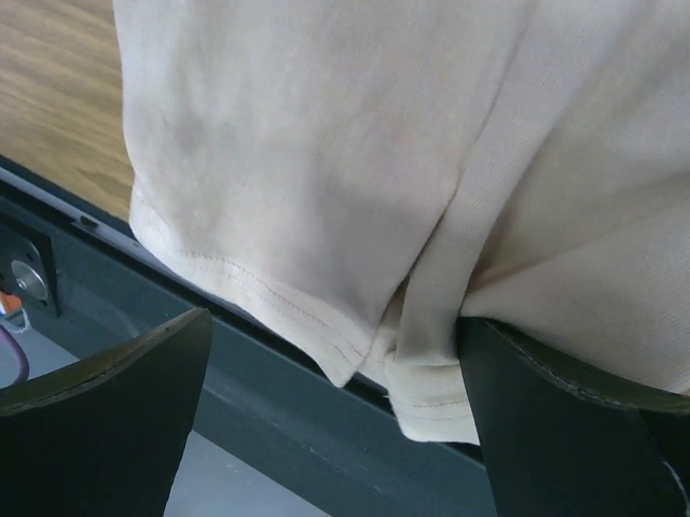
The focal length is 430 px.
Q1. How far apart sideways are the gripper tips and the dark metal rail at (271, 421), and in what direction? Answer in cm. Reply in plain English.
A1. The side-to-side move that centers the gripper on the dark metal rail at (271, 421) is 3.9cm left.

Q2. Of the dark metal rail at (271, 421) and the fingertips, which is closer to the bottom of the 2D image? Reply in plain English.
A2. The dark metal rail at (271, 421) is closer to the bottom edge than the fingertips.

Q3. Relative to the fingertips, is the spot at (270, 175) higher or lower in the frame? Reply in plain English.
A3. In the frame, the spot at (270, 175) appears higher than the fingertips.

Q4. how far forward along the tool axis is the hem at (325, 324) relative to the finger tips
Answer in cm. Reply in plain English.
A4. The approach depth from the fingertips to the hem at (325, 324) is about 0.6cm.

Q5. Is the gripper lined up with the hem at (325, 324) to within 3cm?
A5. Yes.

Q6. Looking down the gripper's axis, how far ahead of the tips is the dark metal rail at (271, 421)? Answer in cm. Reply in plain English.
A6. To be level with the dark metal rail at (271, 421), the gripper must still advance 0.6cm.

